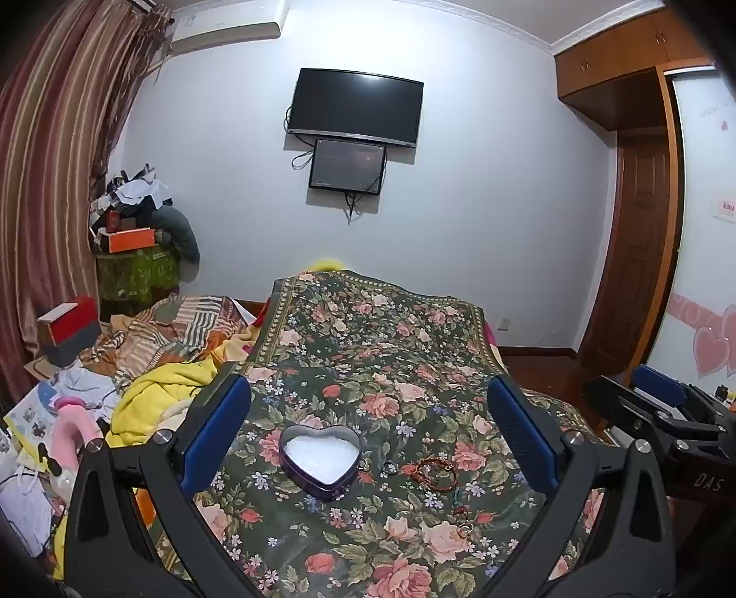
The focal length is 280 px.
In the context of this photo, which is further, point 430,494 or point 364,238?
point 364,238

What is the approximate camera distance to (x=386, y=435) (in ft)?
1.158

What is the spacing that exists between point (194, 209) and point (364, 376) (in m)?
1.609

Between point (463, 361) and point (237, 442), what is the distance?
0.679m

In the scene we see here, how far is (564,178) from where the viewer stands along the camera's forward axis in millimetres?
1531

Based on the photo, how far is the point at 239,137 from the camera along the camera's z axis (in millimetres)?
1355

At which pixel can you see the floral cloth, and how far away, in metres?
(368, 349), 0.684 metres

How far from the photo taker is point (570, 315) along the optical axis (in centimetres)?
186.9

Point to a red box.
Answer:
(68, 321)

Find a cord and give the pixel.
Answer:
[464, 529]

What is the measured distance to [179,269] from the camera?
1.554 meters

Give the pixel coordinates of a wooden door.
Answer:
(639,258)

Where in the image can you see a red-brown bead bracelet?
[436,473]

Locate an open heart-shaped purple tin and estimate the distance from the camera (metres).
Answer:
[320,459], 0.285 metres

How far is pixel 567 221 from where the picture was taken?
1628mm

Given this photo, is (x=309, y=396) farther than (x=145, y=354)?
No

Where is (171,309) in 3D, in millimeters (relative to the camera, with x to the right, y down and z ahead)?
(-809, 53, 952)

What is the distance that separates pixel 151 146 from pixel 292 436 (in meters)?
2.042

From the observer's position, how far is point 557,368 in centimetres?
179.4

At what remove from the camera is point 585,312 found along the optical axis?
183.2 cm

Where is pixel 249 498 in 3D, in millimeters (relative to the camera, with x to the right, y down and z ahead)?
(-128, 215, 224)

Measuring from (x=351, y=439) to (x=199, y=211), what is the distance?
5.523 ft

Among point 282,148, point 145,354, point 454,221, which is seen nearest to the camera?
point 145,354
